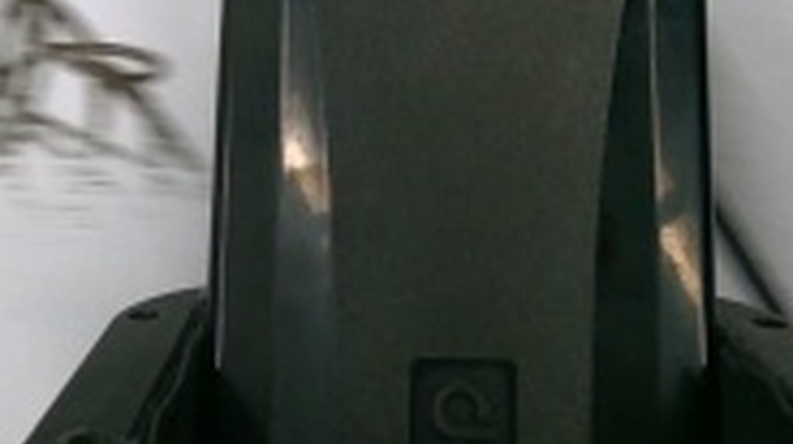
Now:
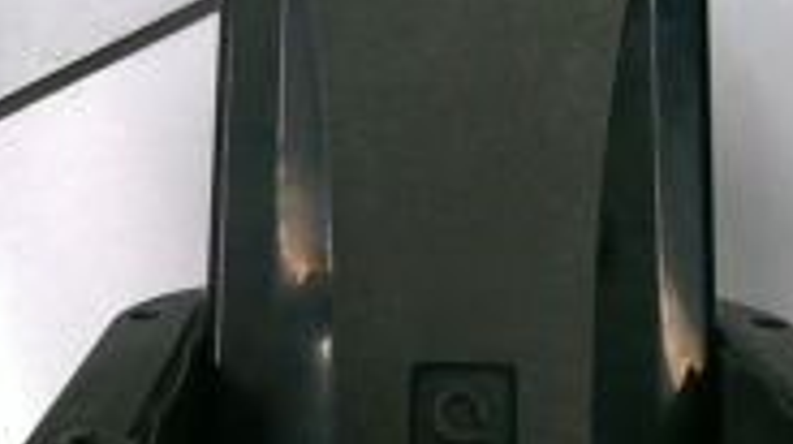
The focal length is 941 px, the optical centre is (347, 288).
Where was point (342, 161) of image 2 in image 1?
moved
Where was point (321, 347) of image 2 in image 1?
moved
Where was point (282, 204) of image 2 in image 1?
moved
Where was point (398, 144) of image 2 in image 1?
moved
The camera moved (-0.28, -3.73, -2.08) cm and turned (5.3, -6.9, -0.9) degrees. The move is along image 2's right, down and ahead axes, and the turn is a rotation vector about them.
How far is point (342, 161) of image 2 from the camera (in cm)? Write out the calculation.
Same point in image 1: it moved, so can't triangulate
Depth ~ 8.0 cm
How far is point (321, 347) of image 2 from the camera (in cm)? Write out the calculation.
Same point in image 1: it moved, so can't triangulate
Depth ~ 7.8 cm
